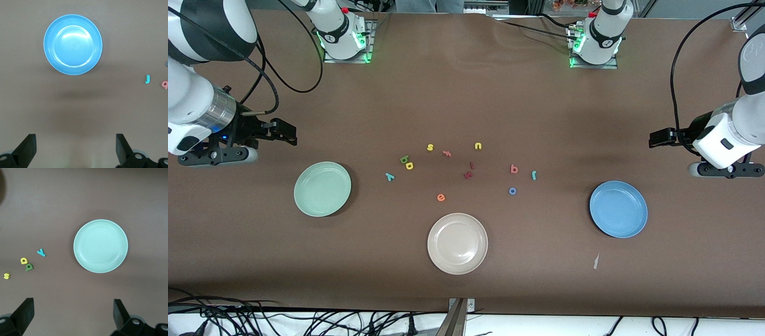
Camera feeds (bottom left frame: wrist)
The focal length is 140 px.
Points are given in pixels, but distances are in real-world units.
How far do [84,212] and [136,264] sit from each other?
0.928 ft

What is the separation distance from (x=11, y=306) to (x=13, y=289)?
7.9 cm

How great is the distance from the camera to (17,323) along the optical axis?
0.113 metres

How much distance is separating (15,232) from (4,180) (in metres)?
0.185

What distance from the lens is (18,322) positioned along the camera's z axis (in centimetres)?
11.4

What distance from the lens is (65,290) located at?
561 mm

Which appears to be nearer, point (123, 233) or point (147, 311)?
point (123, 233)

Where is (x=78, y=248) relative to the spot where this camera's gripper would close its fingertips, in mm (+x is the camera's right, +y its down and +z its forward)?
(-11, -73, 349)

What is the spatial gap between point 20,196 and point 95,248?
337mm

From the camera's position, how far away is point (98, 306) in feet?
1.868

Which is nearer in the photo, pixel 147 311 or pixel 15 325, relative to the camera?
pixel 15 325

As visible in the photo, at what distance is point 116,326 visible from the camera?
0.129 meters

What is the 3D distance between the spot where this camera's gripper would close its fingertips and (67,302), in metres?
0.442

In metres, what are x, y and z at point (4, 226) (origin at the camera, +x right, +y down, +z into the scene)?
(-0.307, -0.097, 0.520)

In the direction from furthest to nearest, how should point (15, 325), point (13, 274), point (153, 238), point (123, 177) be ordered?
1. point (13, 274)
2. point (153, 238)
3. point (123, 177)
4. point (15, 325)

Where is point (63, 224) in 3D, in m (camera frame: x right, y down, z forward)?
(-0.078, -0.102, 0.511)

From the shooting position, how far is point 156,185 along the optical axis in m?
0.474

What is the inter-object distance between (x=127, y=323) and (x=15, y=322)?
92mm

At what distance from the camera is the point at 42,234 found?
0.521 meters

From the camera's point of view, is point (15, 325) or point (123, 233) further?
point (123, 233)

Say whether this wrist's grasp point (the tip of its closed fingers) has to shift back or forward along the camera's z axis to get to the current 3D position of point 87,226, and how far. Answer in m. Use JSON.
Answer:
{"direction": "forward", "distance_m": 0.329}

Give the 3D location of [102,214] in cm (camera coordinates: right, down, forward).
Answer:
(6.6, -13.7, 49.9)

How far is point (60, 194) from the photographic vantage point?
0.491 m

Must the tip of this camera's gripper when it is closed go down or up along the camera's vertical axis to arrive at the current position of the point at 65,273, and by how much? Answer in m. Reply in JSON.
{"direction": "down", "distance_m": 0.026}

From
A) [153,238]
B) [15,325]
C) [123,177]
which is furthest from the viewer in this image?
[153,238]

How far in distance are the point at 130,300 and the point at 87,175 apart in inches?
20.17

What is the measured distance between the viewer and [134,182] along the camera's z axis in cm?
47.5
